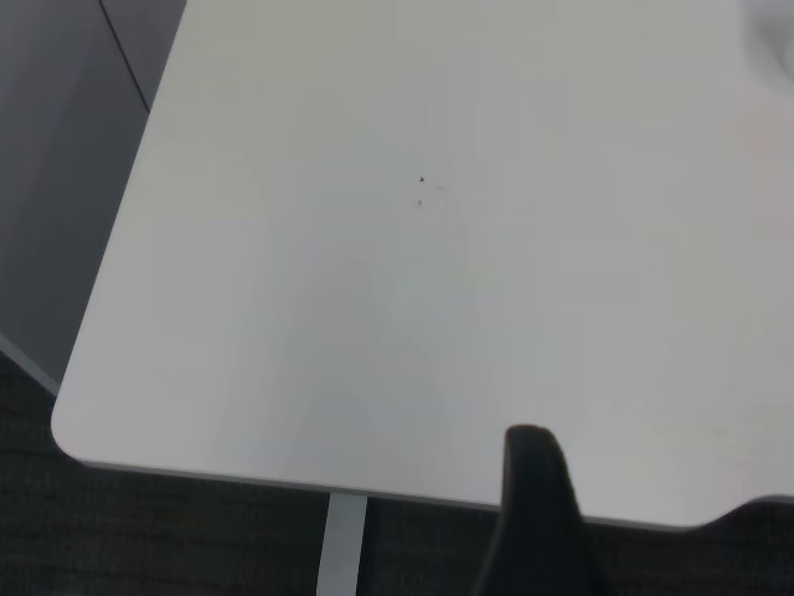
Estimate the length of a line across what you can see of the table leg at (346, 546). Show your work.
Actual span ≈ 6.0 cm
Endpoints: (323, 543), (360, 548)
Apparent span = √((360 − 323)² + (548 − 543)²) = 37 px
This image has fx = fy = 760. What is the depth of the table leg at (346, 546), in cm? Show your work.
Depth = focal length × actual span ÷ apparent span = 760 × 6.0 ÷ 37 = 123.2 cm
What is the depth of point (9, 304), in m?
0.880
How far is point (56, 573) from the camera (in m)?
1.278
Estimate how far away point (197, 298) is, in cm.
51.8
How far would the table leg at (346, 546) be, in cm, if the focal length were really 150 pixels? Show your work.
Depth = focal length × actual span ÷ apparent span = 150 × 6.0 ÷ 37 = 24.3 cm
